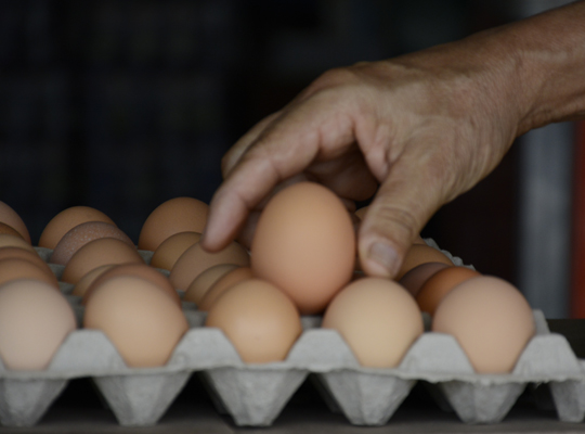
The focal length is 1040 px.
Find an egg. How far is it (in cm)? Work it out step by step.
Position in the image: (304, 245)
Edges: (299, 182), (311, 313)
Apparent span = sqrt((311 - 299)**2 + (313 - 182)**2) = 132 px
Actual span ~ 5.7 cm
Distance from the camera = focal length * actual span / apparent span = 1040 * 5.7 / 132 = 44.9 cm
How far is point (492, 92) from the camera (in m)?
0.553
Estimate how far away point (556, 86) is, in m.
0.604
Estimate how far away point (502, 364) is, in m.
0.416
